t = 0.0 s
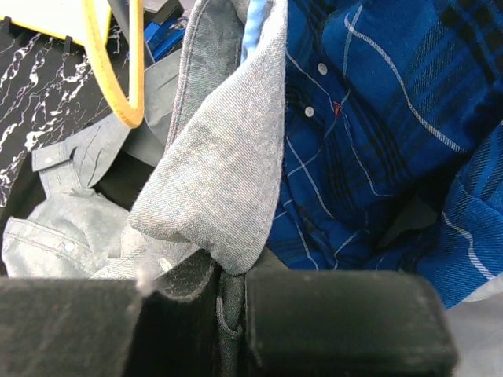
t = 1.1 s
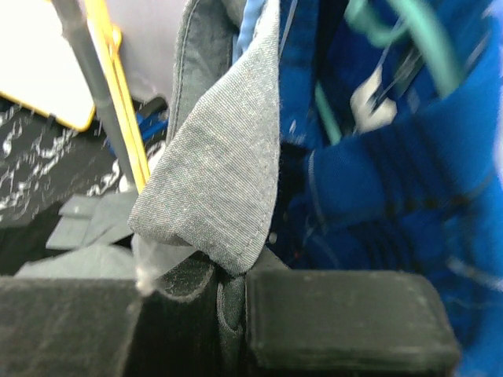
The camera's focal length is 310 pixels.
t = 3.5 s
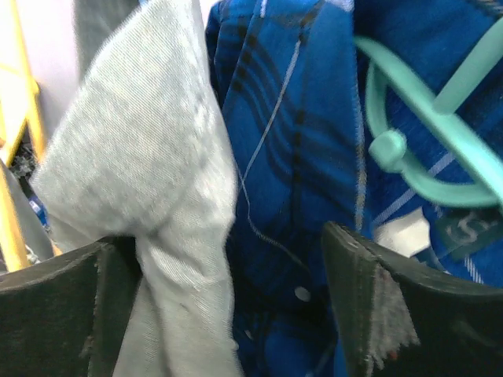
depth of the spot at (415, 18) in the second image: 13.0cm
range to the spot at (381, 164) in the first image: 23.8cm
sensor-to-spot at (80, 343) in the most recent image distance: 8.4cm
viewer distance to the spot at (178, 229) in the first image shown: 9.0cm
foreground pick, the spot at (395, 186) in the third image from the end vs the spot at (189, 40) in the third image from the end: The spot at (189, 40) in the third image from the end
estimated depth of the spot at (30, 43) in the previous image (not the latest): 61.8cm
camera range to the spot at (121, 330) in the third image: 11.3cm
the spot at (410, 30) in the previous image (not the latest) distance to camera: 13.4cm
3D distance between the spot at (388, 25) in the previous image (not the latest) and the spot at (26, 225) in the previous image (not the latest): 60.7cm
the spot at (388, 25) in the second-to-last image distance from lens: 15.4cm
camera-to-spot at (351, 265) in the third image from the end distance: 34.5cm
